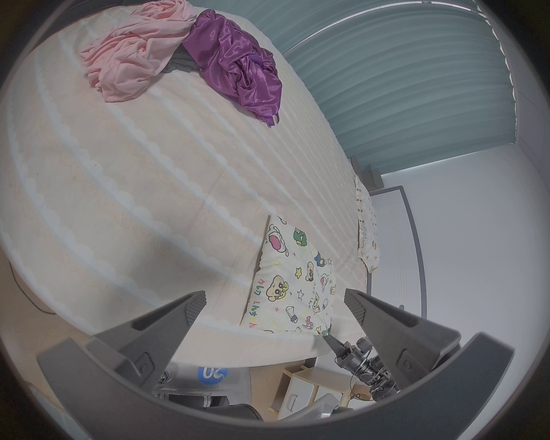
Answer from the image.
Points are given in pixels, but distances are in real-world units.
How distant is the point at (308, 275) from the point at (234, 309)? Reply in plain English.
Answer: I get 17.3 centimeters.
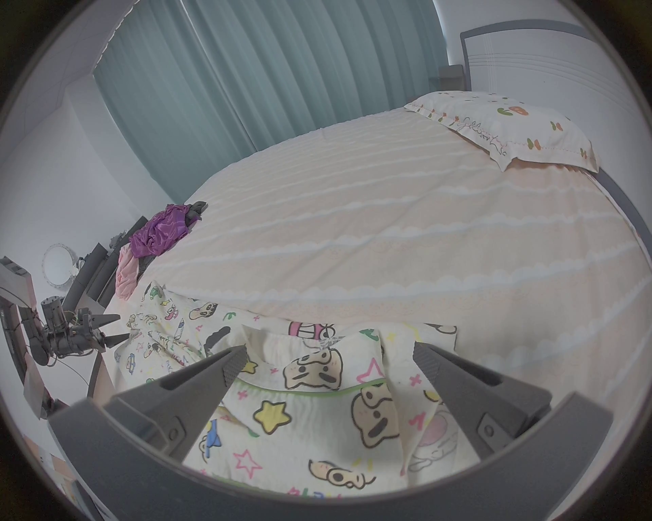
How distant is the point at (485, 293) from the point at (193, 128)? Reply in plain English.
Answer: I get 216.3 centimeters.
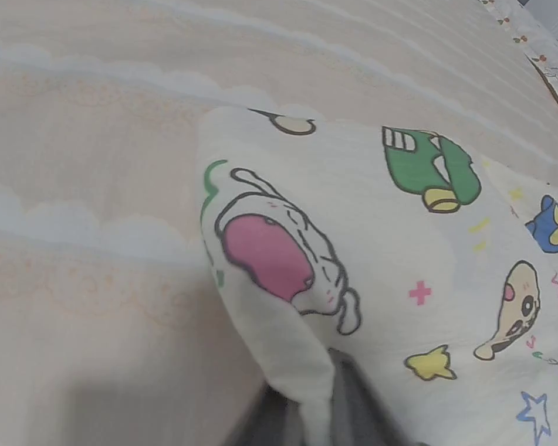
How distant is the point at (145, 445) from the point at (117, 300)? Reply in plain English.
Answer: I get 4.3 centimeters.
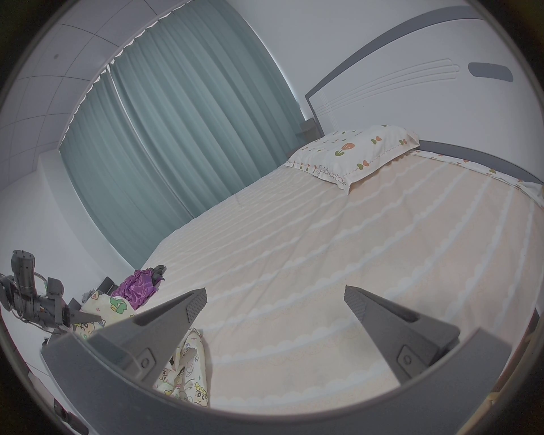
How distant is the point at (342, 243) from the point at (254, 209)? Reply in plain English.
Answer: I get 47.8 centimeters.
